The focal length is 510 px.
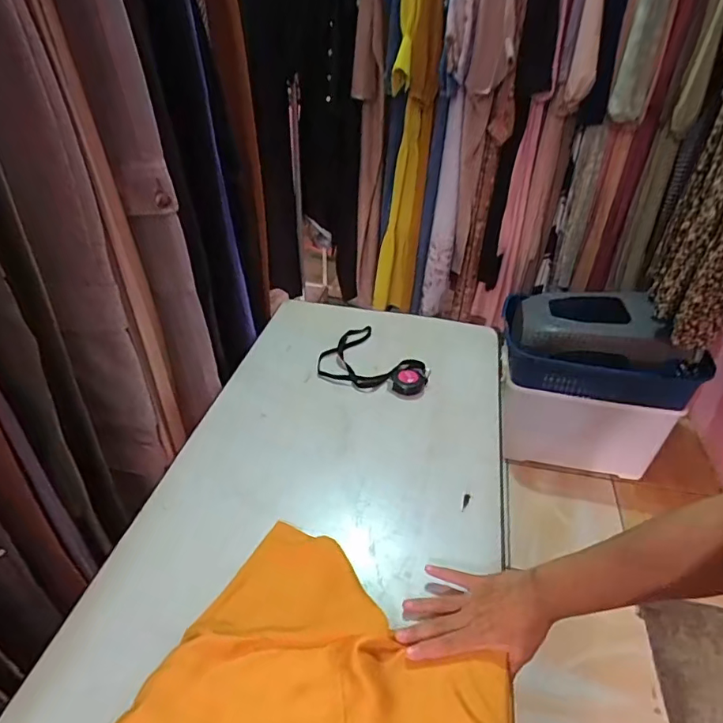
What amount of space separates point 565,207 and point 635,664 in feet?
4.40

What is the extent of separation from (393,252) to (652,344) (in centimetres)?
85.2

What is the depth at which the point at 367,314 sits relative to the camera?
1.02m

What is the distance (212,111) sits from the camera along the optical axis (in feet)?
2.42

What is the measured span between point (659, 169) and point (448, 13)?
1026 mm

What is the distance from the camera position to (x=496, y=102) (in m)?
1.52

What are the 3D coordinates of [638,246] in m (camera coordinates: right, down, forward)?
(1.055, -0.438, 1.941)

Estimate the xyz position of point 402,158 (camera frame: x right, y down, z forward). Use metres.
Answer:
(0.130, -0.641, 1.626)

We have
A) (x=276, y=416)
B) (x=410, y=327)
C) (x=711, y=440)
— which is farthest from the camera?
(x=711, y=440)

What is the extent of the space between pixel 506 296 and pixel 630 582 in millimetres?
1533

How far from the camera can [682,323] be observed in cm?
125.9

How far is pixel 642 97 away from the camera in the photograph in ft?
5.31

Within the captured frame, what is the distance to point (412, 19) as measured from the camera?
1232mm

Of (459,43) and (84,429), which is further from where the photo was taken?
(459,43)

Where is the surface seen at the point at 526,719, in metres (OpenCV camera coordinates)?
(0.365, 0.790, 1.120)

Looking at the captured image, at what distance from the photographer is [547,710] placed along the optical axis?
3.719ft

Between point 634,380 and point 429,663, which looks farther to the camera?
point 634,380

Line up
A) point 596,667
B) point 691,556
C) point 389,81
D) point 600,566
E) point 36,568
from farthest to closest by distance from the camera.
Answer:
point 389,81, point 596,667, point 36,568, point 600,566, point 691,556

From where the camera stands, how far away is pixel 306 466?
72.1cm

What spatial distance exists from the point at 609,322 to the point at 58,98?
1416 mm

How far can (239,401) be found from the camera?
82.0cm

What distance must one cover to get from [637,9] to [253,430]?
203.0 cm

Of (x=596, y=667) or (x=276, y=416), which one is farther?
(x=596, y=667)
